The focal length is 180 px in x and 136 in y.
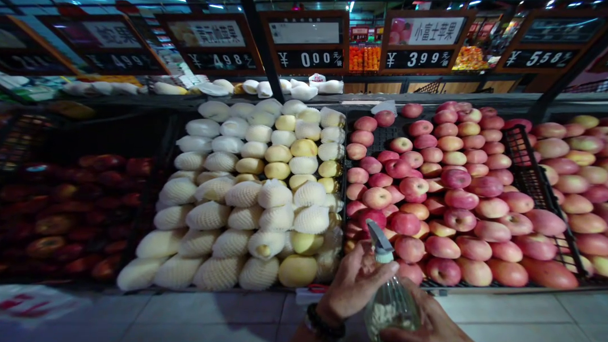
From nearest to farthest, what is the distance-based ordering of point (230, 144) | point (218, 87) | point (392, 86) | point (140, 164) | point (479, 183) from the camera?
point (479, 183)
point (230, 144)
point (140, 164)
point (218, 87)
point (392, 86)

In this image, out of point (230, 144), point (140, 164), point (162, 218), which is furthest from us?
point (140, 164)

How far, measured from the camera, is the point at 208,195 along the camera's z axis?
54.5 cm

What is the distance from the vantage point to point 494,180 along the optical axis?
391 mm

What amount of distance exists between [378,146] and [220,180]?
51.5cm

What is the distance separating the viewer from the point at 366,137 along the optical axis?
55.5 centimetres

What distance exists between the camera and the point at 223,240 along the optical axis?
50.3 centimetres

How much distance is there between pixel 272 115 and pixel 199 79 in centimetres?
671.6

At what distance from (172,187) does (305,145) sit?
15.18 inches

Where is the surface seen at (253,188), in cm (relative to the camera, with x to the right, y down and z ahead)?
(-12.9, 6.0, 53.2)

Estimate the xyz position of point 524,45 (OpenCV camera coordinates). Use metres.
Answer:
(0.729, -0.556, 0.423)

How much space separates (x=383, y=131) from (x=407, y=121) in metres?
0.12

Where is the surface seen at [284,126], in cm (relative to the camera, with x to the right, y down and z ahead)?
(-6.0, -20.1, 62.9)

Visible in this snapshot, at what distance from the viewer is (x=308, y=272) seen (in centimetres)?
44.0

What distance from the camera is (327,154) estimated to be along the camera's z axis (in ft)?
1.91

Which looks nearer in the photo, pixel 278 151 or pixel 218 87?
pixel 278 151

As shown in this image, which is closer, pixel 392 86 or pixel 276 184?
pixel 276 184

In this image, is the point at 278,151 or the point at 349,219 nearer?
the point at 349,219

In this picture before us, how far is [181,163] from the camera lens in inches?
25.66

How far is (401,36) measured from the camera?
51.6 centimetres

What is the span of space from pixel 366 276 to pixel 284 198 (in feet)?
1.00

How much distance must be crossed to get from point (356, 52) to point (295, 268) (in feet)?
11.15

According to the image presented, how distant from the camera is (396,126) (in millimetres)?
612
